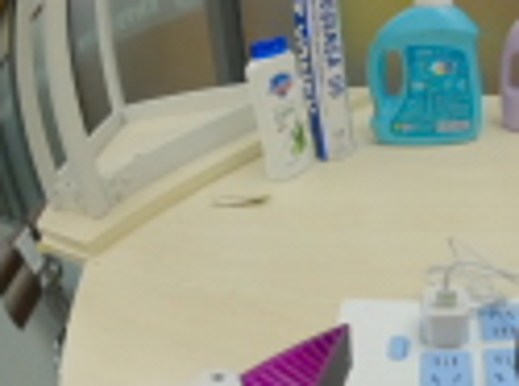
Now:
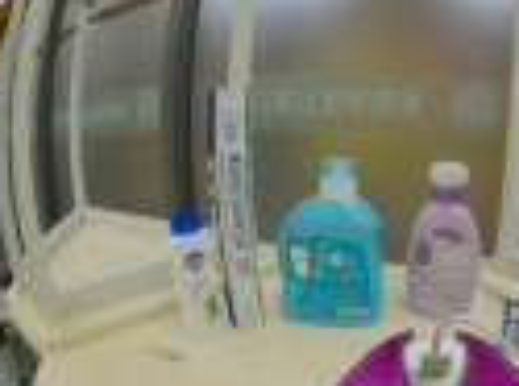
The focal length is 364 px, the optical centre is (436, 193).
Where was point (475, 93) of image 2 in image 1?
out of view
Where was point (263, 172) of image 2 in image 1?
hidden
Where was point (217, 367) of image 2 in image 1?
[312, 199]
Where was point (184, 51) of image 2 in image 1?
out of view
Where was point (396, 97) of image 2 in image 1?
out of view
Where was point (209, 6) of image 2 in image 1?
out of view
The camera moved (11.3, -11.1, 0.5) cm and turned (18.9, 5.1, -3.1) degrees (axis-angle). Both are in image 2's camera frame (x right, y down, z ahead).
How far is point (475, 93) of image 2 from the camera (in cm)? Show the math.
In image 1: out of view, so can't triangulate
Depth: about 86.4 cm
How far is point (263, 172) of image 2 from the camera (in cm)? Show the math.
In image 1: hidden, so can't triangulate
Depth: about 89.3 cm
